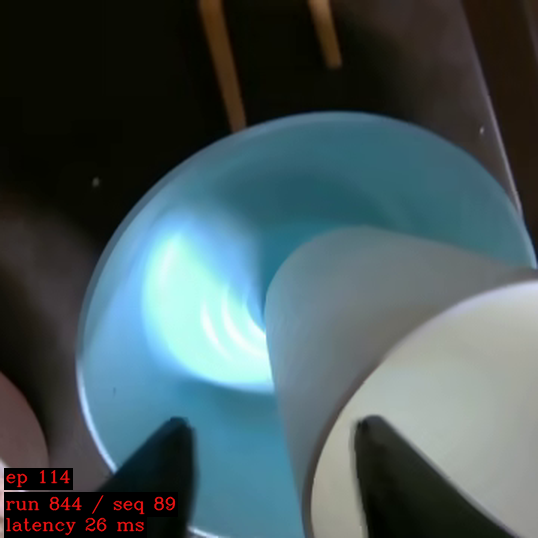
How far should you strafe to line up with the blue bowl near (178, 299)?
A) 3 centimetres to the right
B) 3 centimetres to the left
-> B) 3 centimetres to the left
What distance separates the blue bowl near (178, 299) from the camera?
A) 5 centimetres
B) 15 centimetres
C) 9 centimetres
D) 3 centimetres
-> B) 15 centimetres
